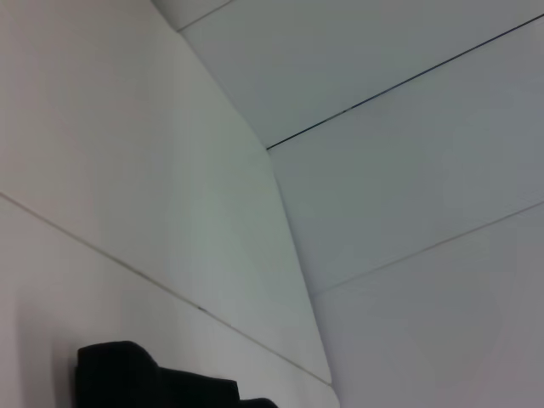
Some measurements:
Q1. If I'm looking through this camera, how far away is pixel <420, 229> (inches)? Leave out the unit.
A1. 38.1

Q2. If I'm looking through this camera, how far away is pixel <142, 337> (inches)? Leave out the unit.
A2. 17.2

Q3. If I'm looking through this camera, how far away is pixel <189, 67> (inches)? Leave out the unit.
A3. 35.6

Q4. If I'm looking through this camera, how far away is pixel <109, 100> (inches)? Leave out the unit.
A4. 22.3

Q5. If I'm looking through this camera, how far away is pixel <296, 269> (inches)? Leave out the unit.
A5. 40.2

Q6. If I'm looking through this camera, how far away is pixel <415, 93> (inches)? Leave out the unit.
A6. 42.7

